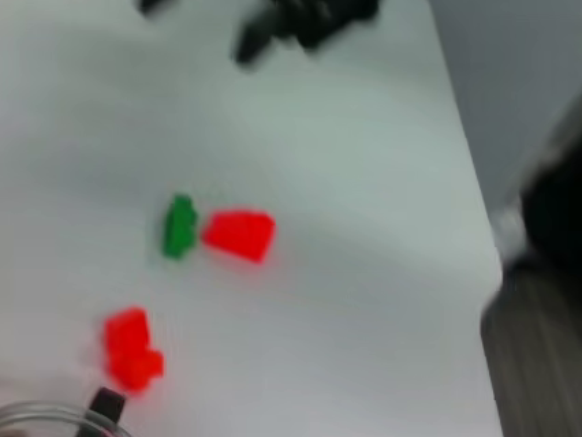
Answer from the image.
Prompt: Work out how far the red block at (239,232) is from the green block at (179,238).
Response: 3.4 cm

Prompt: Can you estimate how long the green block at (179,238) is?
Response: 3.2 cm

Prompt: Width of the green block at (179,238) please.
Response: 1.6 cm

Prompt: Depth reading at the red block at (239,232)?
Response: 41.7 cm

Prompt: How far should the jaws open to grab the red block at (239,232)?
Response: 3.2 cm

